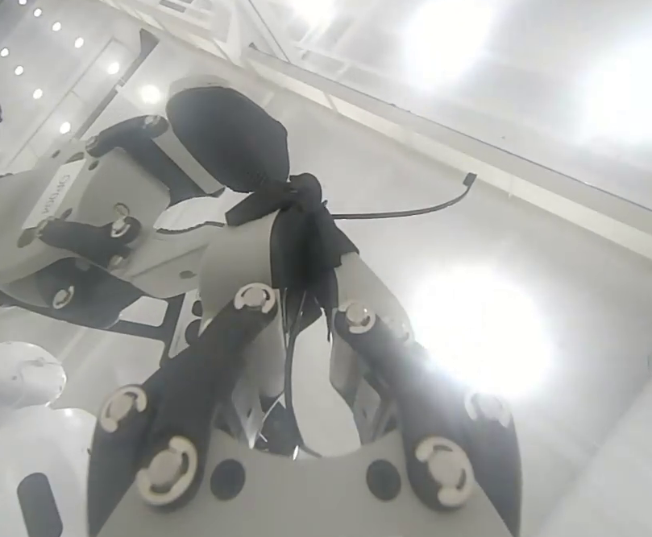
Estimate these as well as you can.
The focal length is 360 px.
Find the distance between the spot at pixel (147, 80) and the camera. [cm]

approximately 617.5 centimetres

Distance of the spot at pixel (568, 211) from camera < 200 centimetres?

no

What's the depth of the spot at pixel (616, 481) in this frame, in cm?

approximately 428.5 centimetres

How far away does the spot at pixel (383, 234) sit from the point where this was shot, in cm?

approximately 511.3 centimetres

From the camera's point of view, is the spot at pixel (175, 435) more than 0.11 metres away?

no

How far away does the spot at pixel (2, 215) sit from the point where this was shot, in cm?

approximately 14.5 centimetres

